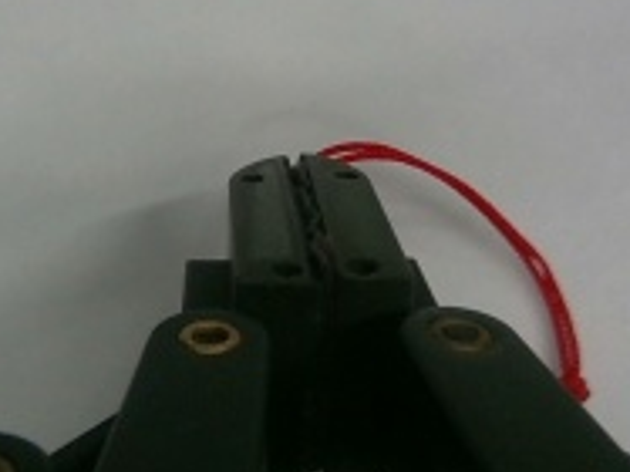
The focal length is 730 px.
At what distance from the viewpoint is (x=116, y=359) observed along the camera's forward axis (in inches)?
4.61

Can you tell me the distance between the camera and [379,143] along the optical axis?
0.14 m

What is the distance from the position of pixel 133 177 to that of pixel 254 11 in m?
0.04

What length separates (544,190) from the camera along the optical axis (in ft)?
0.46

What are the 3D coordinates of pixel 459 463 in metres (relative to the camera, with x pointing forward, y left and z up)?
(0.064, -0.012, -0.019)

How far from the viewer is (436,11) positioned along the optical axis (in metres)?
0.15

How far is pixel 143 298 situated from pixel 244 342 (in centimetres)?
5.3

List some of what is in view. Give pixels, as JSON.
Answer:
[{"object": "red string", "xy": [503, 224]}]

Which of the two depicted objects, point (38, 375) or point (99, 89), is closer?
point (38, 375)

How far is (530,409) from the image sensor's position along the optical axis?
0.220ft

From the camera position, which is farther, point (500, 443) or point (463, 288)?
point (463, 288)

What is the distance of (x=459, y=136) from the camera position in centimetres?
14.2

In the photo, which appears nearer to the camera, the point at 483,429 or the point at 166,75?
the point at 483,429

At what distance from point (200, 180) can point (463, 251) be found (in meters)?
0.05

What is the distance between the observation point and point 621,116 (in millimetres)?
149

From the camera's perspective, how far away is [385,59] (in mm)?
146

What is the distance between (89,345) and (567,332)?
80 mm

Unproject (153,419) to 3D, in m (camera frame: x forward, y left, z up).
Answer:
(0.062, 0.014, -0.016)
